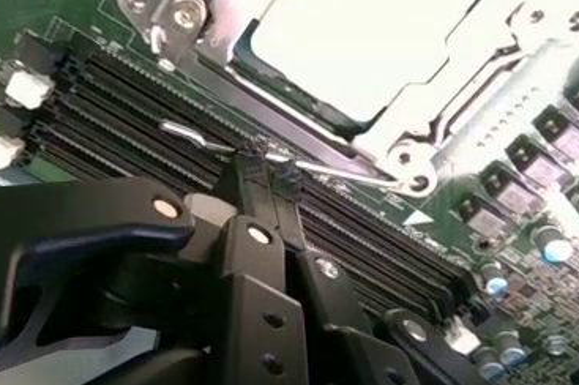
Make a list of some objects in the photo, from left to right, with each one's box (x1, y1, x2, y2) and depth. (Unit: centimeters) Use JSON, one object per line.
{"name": "black RAM slot", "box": [30, 41, 473, 320], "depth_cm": 17.1}
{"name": "cylindrical capacitor", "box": [470, 346, 505, 380], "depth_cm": 20.9}
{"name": "cylindrical capacitor", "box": [480, 260, 508, 298], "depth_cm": 19.0}
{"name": "cylindrical capacitor", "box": [494, 330, 525, 366], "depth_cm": 20.6}
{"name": "cylindrical capacitor", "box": [532, 224, 574, 264], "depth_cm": 18.1}
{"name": "cylindrical capacitor", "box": [543, 335, 570, 357], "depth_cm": 21.0}

